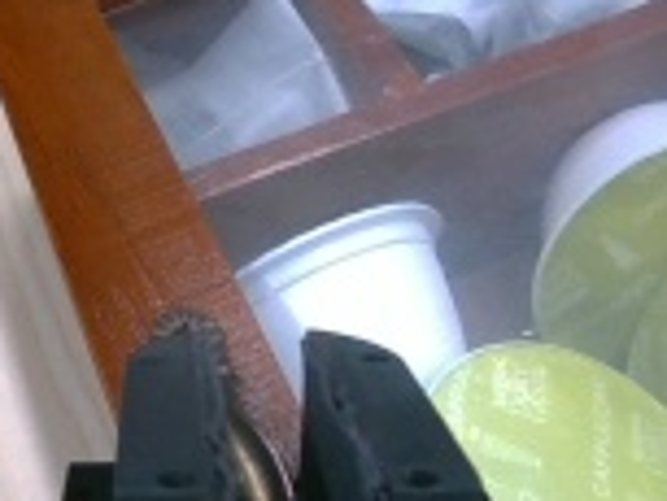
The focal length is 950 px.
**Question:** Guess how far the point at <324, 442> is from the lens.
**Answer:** 0.090 m

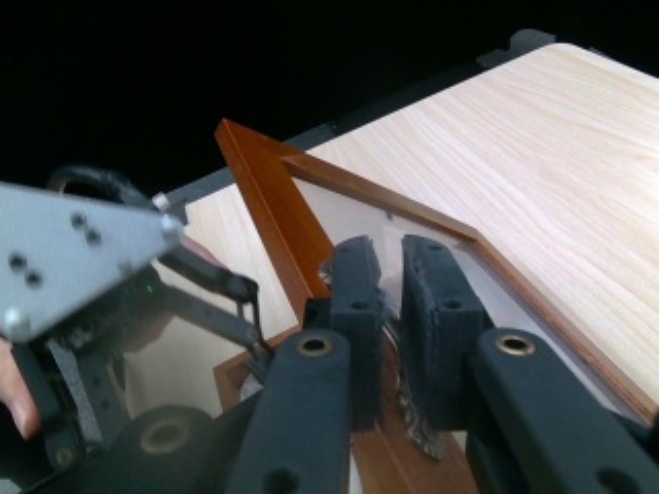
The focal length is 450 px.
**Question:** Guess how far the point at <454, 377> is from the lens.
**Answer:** 0.080 m

